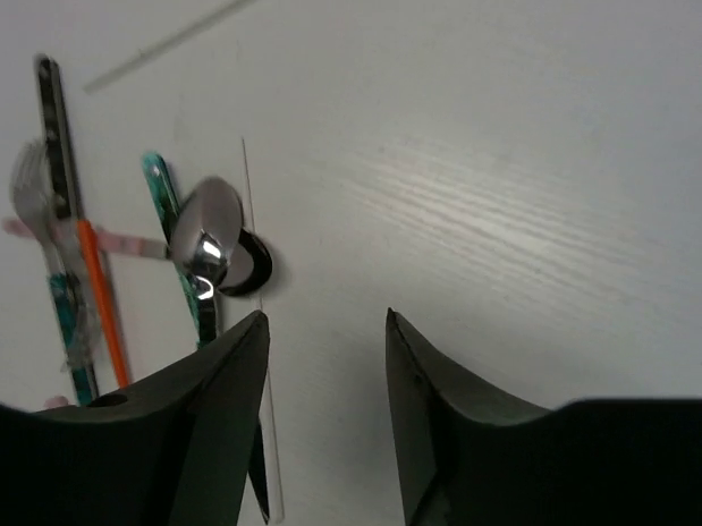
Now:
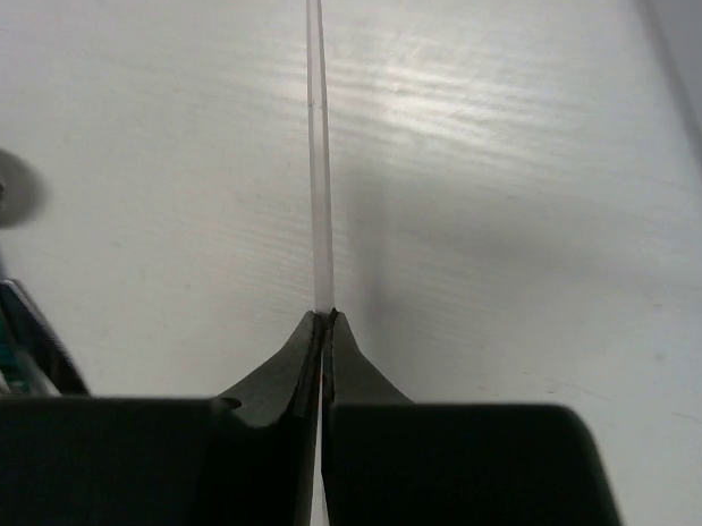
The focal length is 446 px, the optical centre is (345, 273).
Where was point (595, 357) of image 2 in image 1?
out of view
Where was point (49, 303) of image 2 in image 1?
hidden
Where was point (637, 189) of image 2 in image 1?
out of view
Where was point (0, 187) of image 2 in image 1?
[272, 269]
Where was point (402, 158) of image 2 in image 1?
[611, 313]
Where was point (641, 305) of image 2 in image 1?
out of view
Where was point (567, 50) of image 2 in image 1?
out of view
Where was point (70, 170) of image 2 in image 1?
[320, 265]
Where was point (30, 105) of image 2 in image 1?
[303, 211]
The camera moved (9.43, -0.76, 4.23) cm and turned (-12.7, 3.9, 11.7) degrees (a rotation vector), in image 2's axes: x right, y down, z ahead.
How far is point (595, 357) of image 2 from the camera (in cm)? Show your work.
Match in image 1: out of view, so can't triangulate
Depth ≈ 20.0 cm
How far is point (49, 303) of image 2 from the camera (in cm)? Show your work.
Match in image 1: hidden, so can't triangulate
Depth ≈ 23.3 cm
